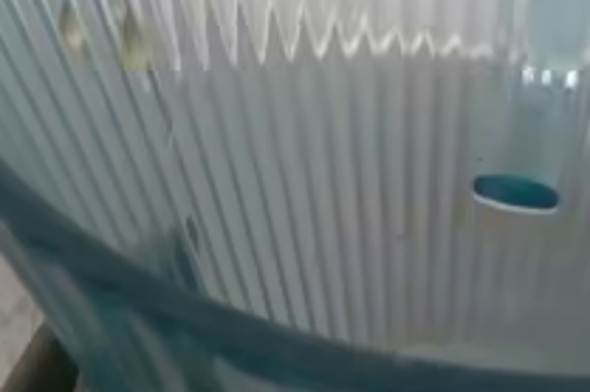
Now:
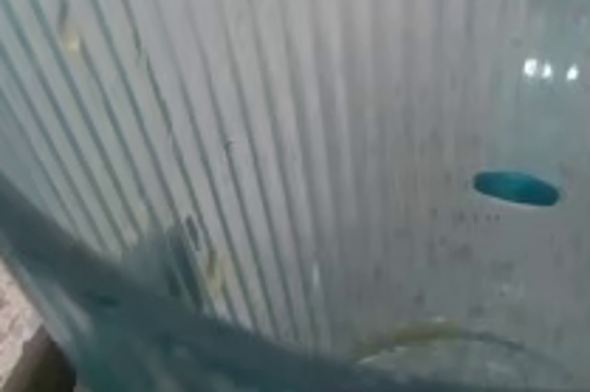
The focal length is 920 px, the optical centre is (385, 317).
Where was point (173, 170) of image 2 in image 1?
moved
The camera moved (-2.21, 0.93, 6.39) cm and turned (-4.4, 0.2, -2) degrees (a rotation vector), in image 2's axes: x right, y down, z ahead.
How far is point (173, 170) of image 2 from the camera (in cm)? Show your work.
Same point in image 1: it moved, so can't triangulate
Depth by eye ≈ 11.5 cm
